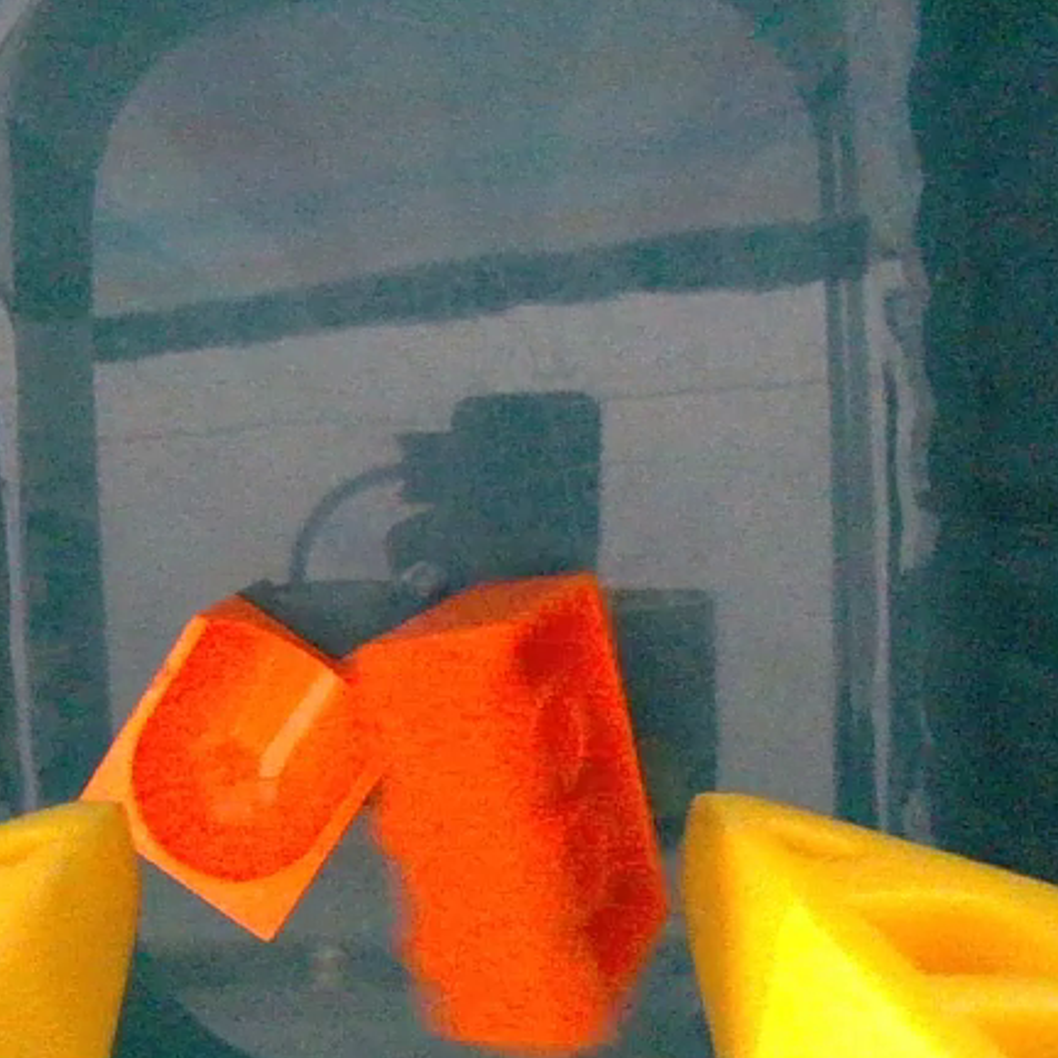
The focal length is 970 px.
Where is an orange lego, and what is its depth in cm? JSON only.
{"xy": [517, 838], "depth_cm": 9.3}
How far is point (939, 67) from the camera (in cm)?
12.2
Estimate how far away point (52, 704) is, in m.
0.146
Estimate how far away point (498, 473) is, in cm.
14.0
